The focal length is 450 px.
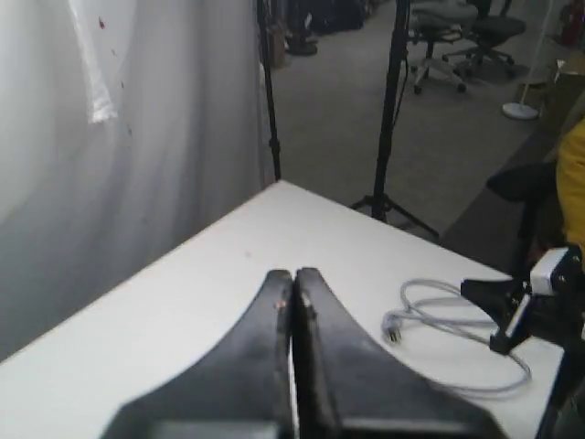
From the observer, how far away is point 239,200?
1.424 m

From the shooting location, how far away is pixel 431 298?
2.641ft

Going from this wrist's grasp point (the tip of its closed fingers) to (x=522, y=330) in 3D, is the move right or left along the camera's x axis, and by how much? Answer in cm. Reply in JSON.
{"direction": "right", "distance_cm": 22.8}

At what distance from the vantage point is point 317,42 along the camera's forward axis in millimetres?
4434

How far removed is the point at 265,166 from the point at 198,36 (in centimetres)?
51.0

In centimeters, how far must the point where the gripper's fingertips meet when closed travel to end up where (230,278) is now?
77.5

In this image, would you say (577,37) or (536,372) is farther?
(577,37)

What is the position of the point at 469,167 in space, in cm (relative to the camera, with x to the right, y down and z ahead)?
(103.2, -18.2, 261.9)

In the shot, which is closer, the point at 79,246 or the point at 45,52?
the point at 45,52

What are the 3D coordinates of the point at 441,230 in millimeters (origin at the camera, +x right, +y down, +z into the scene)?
(717, 146, 2144)

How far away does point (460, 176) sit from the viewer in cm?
253.8

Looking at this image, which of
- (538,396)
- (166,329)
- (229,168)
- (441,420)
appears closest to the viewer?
(441,420)

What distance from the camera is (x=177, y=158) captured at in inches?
46.56

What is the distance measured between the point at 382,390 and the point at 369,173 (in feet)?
8.246

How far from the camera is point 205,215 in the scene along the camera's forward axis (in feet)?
4.385

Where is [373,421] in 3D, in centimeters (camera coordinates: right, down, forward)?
(1.0, 2.6, 5.3)

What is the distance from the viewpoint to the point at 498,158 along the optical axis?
268.6 cm

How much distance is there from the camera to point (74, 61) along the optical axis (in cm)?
89.1

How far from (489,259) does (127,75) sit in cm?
164.7

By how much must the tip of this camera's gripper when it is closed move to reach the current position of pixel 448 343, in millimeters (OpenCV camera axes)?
(250, 199, 607)

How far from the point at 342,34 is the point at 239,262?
13.714ft

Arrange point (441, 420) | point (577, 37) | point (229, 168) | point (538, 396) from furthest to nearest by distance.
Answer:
point (577, 37)
point (229, 168)
point (538, 396)
point (441, 420)

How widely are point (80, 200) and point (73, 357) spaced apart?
0.388 metres

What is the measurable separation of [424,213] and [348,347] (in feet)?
7.501

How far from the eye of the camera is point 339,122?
10.140 feet

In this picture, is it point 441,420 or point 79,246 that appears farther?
point 79,246

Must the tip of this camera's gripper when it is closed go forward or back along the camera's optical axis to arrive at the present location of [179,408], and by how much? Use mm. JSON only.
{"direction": "back", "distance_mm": 63}
